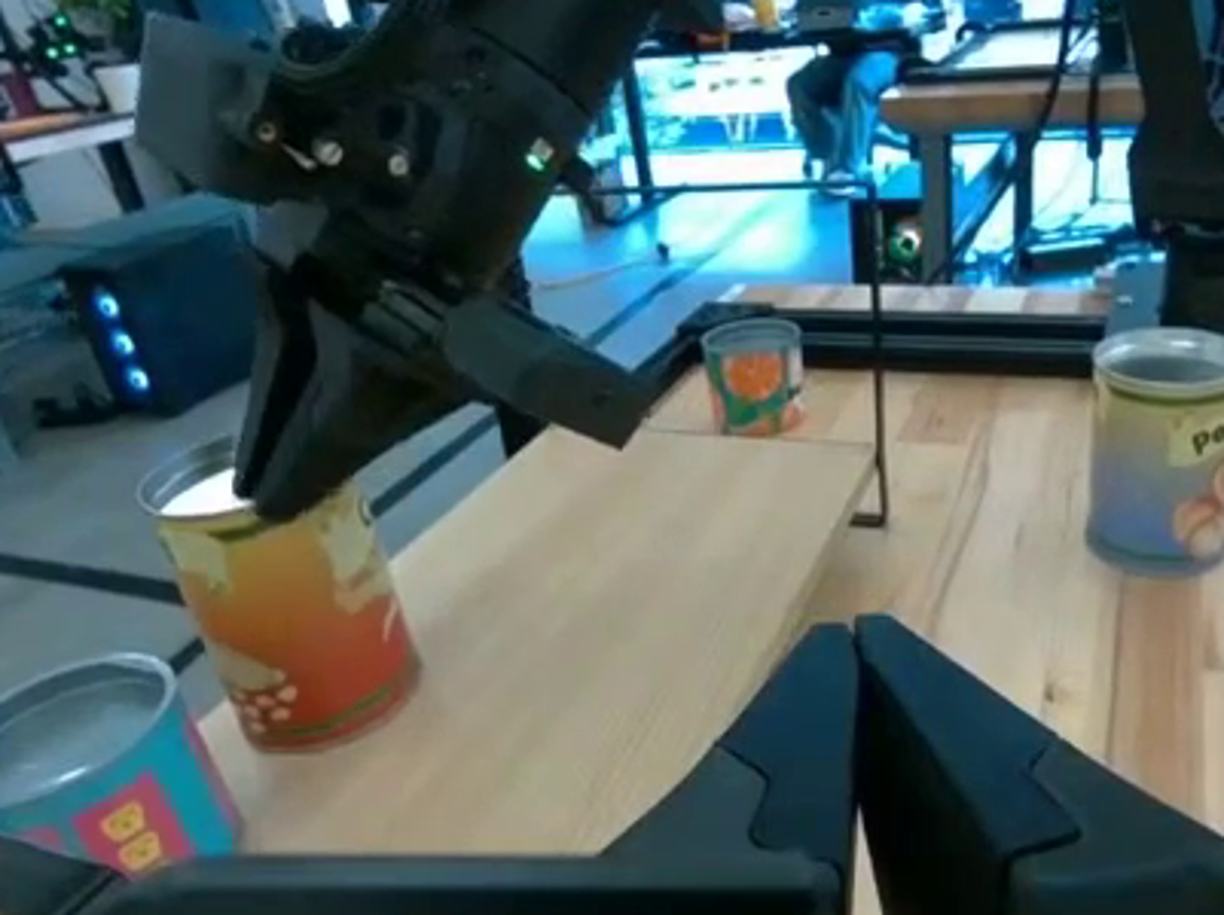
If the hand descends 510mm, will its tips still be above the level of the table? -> No.
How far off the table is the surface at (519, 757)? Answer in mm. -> Measured up from the table, the surface at (519, 757) is at 48mm.
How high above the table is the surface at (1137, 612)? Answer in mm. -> Relative to the table, the height of the surface at (1137, 612) is 0mm.
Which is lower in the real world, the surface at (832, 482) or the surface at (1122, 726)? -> The one that's lower is the surface at (1122, 726).
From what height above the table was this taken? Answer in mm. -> The camera is 290mm above the table.
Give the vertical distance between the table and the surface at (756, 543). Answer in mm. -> Relative to the table, the height of the surface at (756, 543) is 44mm.
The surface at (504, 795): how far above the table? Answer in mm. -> The surface at (504, 795) is 48mm above the table.
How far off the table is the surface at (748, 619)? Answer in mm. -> Measured up from the table, the surface at (748, 619) is at 46mm.
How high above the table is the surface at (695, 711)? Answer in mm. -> Relative to the table, the height of the surface at (695, 711) is 47mm.
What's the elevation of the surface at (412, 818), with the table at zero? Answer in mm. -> The surface at (412, 818) is 48mm above the table.
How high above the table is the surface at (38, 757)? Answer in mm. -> The surface at (38, 757) is 100mm above the table.
